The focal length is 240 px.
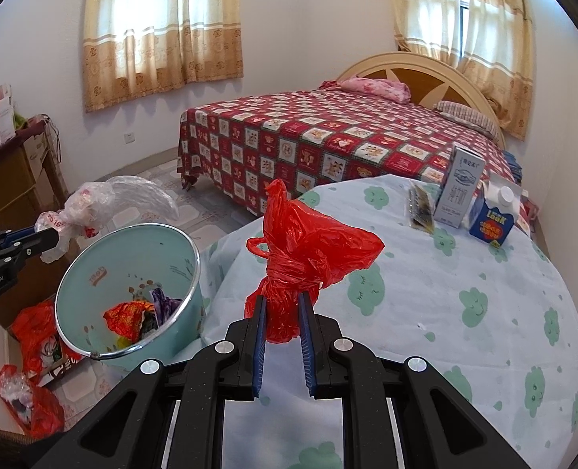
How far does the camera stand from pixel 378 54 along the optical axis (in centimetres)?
192.2

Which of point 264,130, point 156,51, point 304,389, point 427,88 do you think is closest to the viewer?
point 304,389

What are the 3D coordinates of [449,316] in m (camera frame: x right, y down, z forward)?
(0.180, 0.089, 0.218)

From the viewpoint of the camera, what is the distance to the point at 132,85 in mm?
1348

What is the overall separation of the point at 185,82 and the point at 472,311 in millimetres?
2332

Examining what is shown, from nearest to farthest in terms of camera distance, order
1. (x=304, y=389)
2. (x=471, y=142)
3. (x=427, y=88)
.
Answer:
(x=304, y=389) → (x=471, y=142) → (x=427, y=88)

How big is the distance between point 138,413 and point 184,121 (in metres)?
1.51

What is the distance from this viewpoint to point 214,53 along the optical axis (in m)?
1.74

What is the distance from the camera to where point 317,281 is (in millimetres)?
122

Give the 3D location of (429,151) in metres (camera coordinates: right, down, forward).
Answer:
(0.421, -0.248, 0.614)

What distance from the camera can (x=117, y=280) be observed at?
33.8 centimetres

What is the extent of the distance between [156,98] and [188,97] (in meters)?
0.32

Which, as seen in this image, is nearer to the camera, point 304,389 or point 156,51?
point 304,389

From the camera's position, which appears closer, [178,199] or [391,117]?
[391,117]

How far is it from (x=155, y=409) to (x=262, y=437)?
0.12m

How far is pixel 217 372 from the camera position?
0.203 feet

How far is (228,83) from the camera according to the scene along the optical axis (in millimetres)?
2078

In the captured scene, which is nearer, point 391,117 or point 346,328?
point 346,328

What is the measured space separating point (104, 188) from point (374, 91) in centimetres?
222.2

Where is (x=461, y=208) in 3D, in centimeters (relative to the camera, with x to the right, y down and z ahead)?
(28.2, -4.4, 32.7)

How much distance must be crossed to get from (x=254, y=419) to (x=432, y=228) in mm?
348

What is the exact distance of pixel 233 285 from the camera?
0.779 feet

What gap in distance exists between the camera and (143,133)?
1.72 meters
